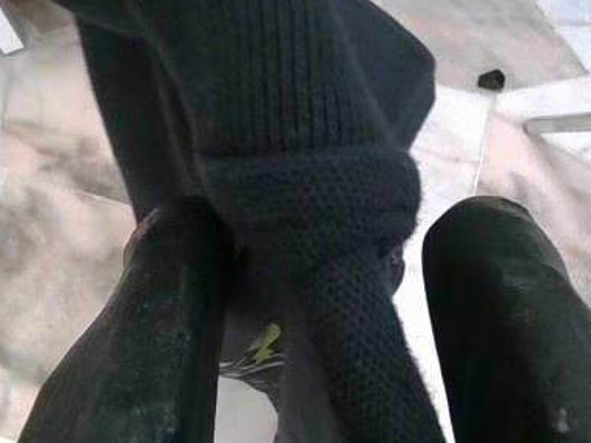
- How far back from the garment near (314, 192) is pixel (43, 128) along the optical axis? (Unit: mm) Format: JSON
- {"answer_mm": 829}
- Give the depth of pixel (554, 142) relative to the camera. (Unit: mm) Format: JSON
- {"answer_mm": 875}
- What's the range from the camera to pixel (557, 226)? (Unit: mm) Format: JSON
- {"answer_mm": 823}
